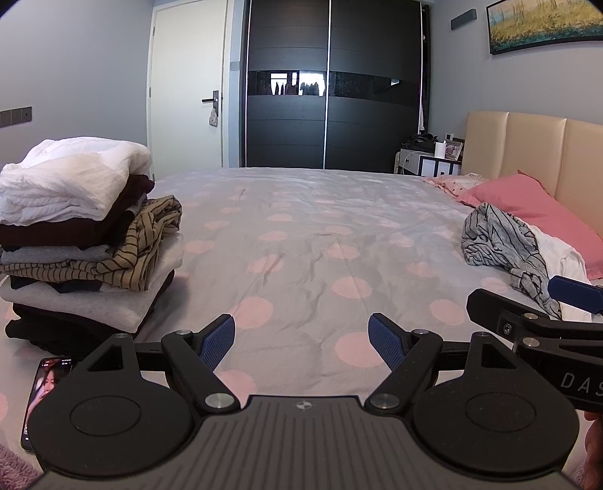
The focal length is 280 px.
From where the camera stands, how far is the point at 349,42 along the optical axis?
2053 mm

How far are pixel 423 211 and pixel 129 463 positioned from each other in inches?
42.05

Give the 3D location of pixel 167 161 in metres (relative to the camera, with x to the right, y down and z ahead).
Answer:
(-1.346, -0.911, 2.486)

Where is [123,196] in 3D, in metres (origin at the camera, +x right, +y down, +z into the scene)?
(-0.238, -0.075, 0.318)

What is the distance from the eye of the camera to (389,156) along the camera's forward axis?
8.289 feet

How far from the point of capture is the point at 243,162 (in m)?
2.60

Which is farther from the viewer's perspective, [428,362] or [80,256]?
[80,256]

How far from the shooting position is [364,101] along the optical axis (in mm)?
2310

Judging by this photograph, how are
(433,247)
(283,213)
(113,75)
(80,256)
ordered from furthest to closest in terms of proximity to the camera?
(113,75) > (283,213) > (433,247) > (80,256)

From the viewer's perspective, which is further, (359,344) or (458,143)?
(458,143)

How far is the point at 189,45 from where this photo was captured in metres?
1.97

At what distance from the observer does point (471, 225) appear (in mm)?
655

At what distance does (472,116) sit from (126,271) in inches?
81.36

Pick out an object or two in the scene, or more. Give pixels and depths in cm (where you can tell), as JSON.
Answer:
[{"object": "dark wardrobe", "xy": [332, 87], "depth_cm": 225.9}, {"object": "beige headboard", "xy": [528, 151], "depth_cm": 103.1}, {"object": "phone", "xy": [42, 385]}, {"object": "pink pillow", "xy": [528, 204], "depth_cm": 82.0}, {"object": "crumpled grey striped garment", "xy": [501, 245], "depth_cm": 56.6}]

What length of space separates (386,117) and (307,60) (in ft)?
3.00

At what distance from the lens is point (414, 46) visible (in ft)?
6.65

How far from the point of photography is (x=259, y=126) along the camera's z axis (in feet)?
7.99

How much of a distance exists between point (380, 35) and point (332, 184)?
6.429ft
